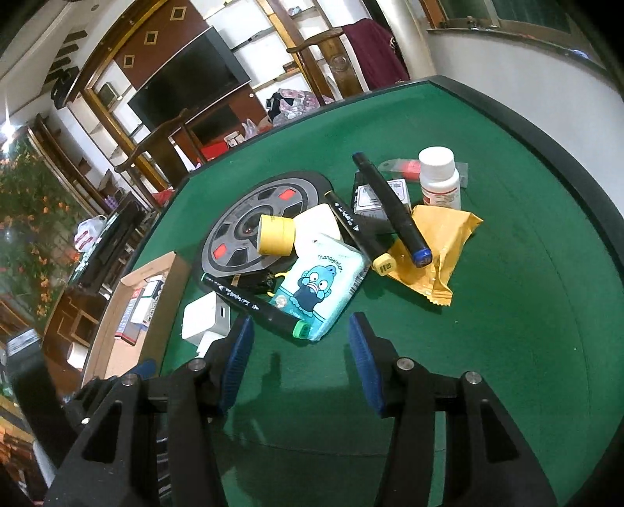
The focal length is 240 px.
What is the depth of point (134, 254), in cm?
52.1
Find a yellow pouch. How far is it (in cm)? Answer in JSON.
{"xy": [445, 227], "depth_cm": 14.3}
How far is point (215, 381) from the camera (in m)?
0.072
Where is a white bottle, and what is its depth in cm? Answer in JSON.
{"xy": [438, 171], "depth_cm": 13.6}
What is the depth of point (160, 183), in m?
2.374
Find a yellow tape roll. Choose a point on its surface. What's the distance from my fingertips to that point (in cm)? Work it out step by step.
Where the fingertips would meet: pixel (301, 325), depth ≈ 12.9 cm
Yellow tape roll: pixel (276, 231), depth ≈ 22.2 cm
Ahead = object depth − fingertip depth = 22.2 − 12.9 = 9.3 cm
Right of the fingertips ≈ -2.3 cm
Down from the fingertips ≈ -6.1 cm
Distance = √(ahead² + right² + down²) = √(9.3² + (-2.3)² + (-6.1)²) = 11.4 cm
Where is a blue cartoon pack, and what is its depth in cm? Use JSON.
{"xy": [321, 282], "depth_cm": 17.4}
